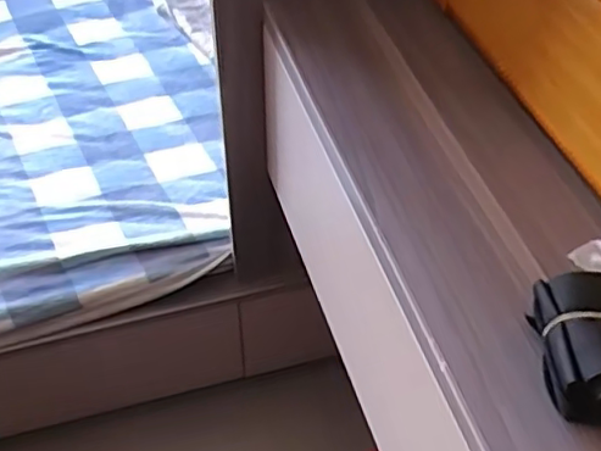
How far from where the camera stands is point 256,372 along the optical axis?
1226 millimetres

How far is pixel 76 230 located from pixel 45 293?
11.1 cm

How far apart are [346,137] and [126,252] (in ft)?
1.719

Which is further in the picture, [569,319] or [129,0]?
[129,0]

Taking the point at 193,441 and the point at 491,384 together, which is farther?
the point at 193,441

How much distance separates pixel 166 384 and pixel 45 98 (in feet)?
1.774

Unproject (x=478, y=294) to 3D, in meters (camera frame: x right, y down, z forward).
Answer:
(0.125, 0.049, 0.501)

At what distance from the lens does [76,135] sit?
3.822 ft

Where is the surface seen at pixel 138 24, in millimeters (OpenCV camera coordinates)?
(-321, -395, 1392)

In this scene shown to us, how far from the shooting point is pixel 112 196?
108.3 cm

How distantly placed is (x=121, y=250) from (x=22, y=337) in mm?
184

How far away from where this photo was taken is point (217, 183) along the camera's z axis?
1.097 meters

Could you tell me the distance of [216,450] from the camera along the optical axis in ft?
3.944

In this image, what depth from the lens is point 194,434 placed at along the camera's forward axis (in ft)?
3.961

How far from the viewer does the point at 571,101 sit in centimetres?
54.1

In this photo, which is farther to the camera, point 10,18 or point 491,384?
point 10,18

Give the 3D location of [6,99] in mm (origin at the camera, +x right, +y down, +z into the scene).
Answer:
(-516, -221, 1220)

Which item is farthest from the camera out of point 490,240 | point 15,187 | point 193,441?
point 193,441

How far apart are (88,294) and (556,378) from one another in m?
0.729

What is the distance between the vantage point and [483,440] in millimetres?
434

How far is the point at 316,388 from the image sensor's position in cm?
121.3

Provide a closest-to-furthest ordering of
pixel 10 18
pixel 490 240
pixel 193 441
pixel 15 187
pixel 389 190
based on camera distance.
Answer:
pixel 490 240, pixel 389 190, pixel 15 187, pixel 193 441, pixel 10 18

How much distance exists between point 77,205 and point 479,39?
66.6cm
